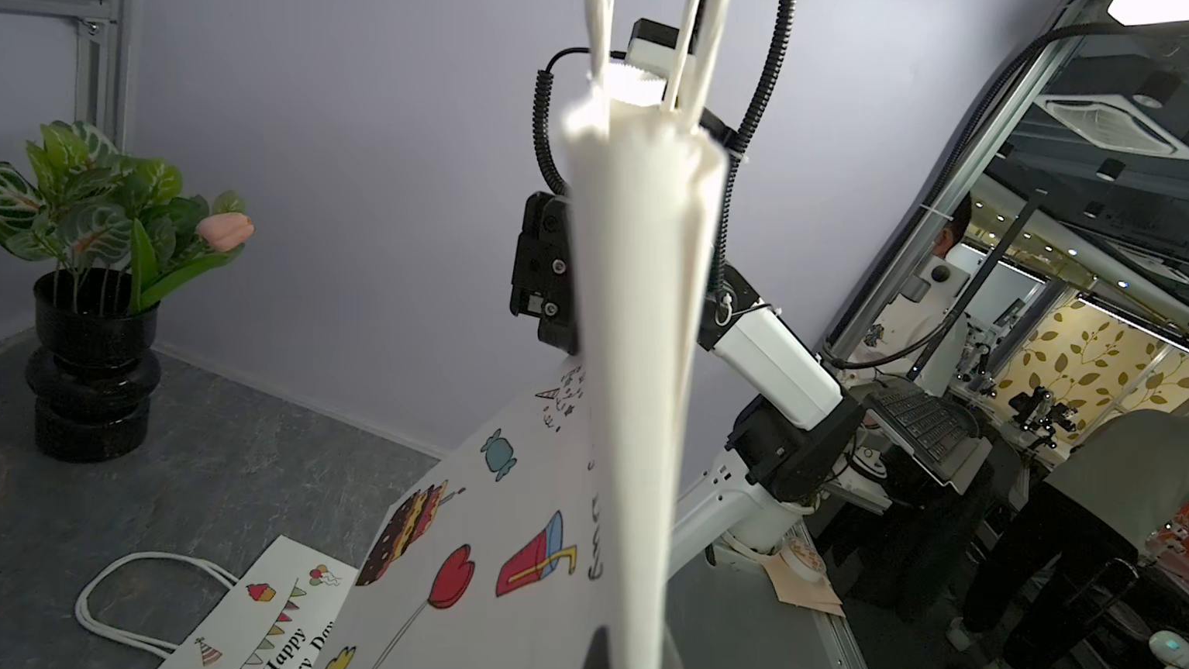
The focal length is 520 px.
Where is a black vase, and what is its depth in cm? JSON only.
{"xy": [91, 368], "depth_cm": 53.0}
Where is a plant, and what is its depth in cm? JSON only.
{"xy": [107, 210], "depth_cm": 49.8}
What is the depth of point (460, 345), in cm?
77.4
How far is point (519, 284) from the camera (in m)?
0.179
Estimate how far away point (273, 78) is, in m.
0.635
